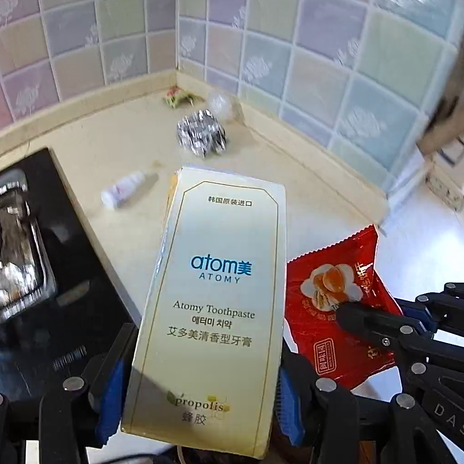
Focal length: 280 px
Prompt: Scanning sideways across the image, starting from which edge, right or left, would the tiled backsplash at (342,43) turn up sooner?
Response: Right

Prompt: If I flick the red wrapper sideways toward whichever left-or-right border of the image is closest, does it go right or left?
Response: Right

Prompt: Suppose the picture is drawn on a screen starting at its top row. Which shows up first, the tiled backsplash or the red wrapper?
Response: The tiled backsplash

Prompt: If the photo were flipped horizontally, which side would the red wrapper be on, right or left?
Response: Left

